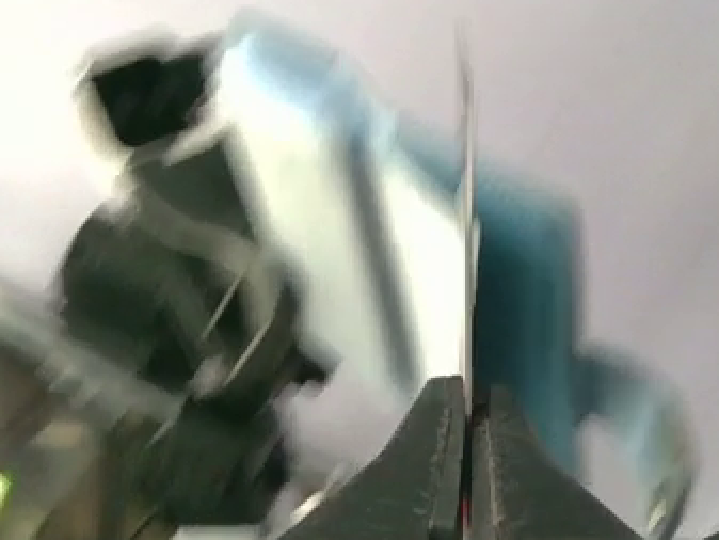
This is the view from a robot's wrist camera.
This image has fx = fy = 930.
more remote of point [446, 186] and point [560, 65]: Point [560, 65].
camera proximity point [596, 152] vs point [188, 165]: Point [188, 165].
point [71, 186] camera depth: 82 cm.
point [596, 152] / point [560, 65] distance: 7 cm.
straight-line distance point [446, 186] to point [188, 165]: 19 cm.
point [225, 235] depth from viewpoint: 33 cm.
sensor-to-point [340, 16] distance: 72 cm.
